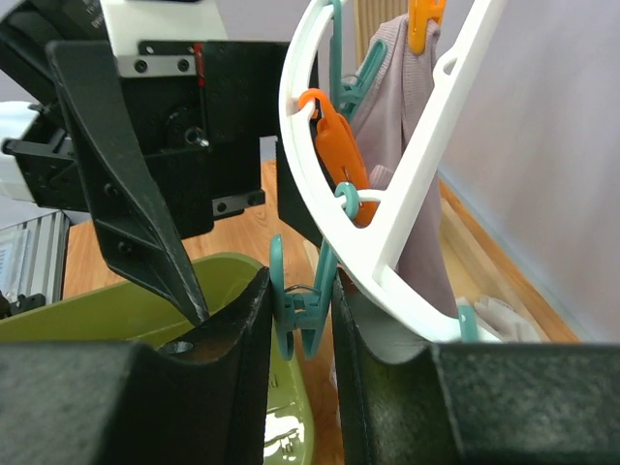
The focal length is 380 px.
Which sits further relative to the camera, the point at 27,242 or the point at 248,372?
the point at 27,242

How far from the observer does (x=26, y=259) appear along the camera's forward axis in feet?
2.297

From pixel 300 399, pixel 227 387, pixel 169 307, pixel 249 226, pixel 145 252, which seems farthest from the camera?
pixel 249 226

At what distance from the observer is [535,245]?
0.531 metres

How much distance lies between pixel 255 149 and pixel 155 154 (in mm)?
60

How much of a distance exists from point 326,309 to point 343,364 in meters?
0.039

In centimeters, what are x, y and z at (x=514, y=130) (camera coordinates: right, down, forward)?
(27.9, -13.4, 49.6)

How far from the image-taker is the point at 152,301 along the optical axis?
460mm

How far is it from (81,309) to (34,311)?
0.163 ft

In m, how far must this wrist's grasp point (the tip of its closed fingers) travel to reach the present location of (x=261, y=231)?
0.526

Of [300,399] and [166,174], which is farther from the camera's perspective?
[300,399]

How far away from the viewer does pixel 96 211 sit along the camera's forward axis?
165mm

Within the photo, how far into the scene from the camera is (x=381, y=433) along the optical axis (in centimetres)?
6.3

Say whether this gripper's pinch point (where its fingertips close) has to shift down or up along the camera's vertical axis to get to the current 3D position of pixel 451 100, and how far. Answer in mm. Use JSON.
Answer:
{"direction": "up", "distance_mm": 63}

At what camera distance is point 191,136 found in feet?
0.647

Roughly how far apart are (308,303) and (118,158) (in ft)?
0.300

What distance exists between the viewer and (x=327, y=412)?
466 mm

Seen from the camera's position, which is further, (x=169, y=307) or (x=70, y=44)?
(x=169, y=307)

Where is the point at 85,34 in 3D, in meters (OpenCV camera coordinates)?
(-0.120, -0.107, 0.202)

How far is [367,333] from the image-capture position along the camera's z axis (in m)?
0.085

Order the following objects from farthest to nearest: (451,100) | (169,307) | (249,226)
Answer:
(249,226)
(169,307)
(451,100)

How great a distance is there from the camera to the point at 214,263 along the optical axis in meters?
0.442

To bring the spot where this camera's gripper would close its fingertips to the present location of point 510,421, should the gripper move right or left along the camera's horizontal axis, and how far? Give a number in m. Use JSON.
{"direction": "right", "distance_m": 0.018}

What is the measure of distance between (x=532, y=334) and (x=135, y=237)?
1.492 ft

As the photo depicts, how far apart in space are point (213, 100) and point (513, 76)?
1.430 feet

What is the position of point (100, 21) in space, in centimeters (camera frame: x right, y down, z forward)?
(-11.4, -11.6, 20.6)

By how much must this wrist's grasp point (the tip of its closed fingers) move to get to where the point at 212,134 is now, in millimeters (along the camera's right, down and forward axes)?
(-47, -70, 43)
